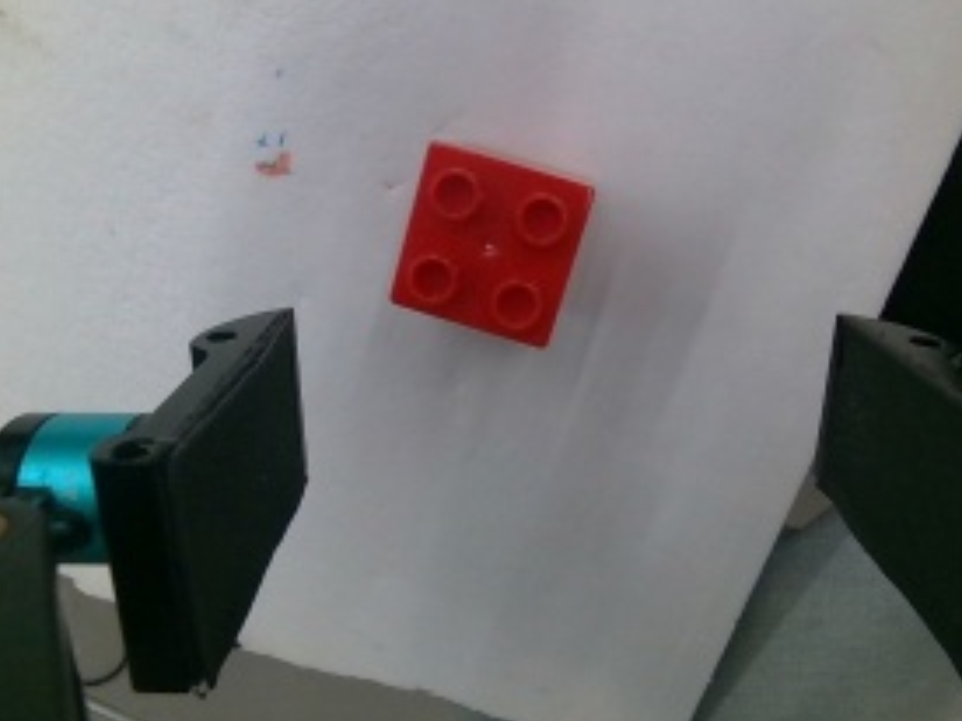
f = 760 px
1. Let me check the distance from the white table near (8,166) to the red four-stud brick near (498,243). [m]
From the white table near (8,166) to the red four-stud brick near (498,243) it is 0.136 m.
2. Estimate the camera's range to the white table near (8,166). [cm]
From the viewpoint of this photo, the white table near (8,166) is 19.0 cm away.
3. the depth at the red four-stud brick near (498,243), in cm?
The red four-stud brick near (498,243) is at a depth of 13.8 cm.
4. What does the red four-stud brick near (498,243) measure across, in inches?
The span of the red four-stud brick near (498,243) from edge to edge is 1.2 in.
